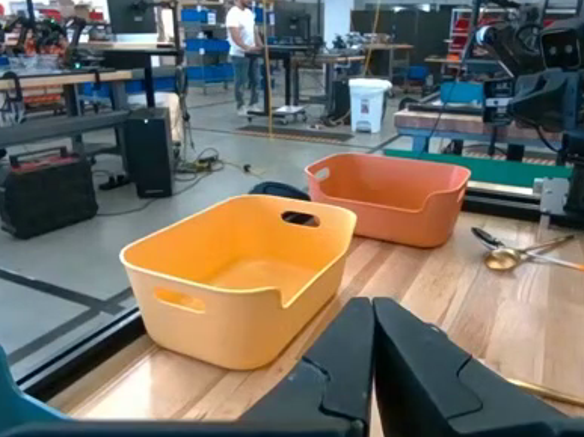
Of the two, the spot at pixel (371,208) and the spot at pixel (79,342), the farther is the spot at pixel (371,208).
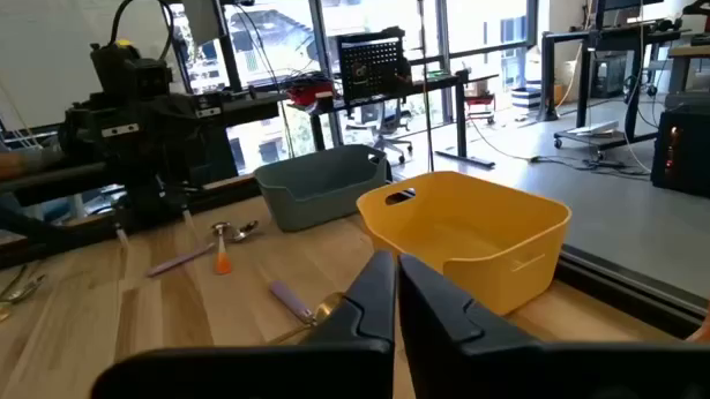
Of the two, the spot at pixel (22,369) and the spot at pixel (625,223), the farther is the spot at pixel (625,223).
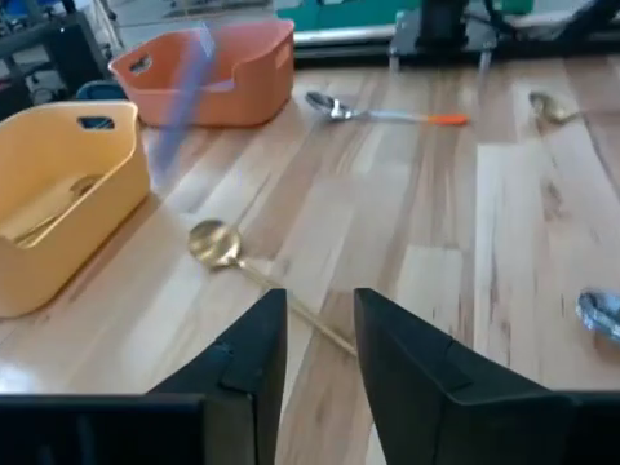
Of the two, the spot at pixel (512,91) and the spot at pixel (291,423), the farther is the spot at pixel (512,91).
